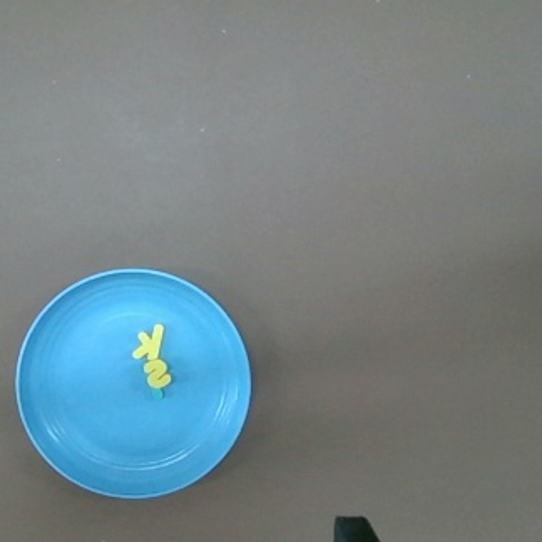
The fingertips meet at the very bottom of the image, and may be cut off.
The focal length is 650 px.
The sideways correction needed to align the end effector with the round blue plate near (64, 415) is 9.6 centimetres left.
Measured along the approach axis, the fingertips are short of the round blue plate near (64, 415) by 39.2 centimetres.
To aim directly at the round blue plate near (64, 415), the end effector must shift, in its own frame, down.
